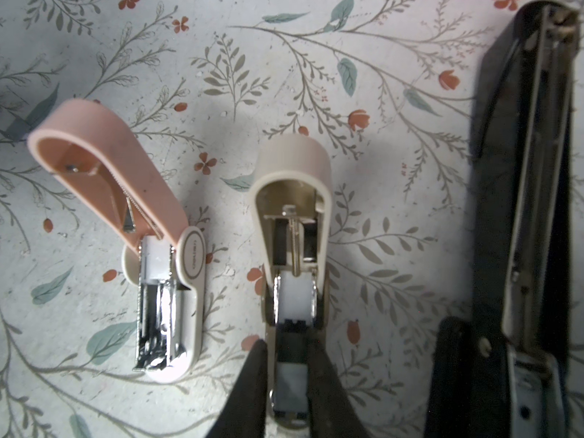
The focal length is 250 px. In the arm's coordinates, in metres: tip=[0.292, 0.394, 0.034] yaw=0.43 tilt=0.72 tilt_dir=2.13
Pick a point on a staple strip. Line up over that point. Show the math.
Staple strip: pixel (290, 381)
Where the gripper would land: (285, 351)
Error right in the picture ≈ 0.002 m
Error up in the picture ≈ -0.010 m
Picture right, in the arm's axes = (cos(yaw), sin(yaw)) = (cos(0.43), sin(0.43)) = (0.909, 0.417)
Picture up, in the arm's axes = (-sin(yaw), cos(yaw)) = (-0.417, 0.909)
Move = error right × picture right + error up × picture up = 0.002 × (0.909, 0.417) + (-0.010) × (-0.417, 0.909) = (0.006, -0.008) m
New position = tip + move = (0.292, 0.394) + (0.006, -0.008) = (0.298, 0.386) m
Distance to move = √(0.006² + (-0.008)²) = 0.010 m
Lined up to begin with (within 0.02 m)? 0.010 < 0.02, so yes
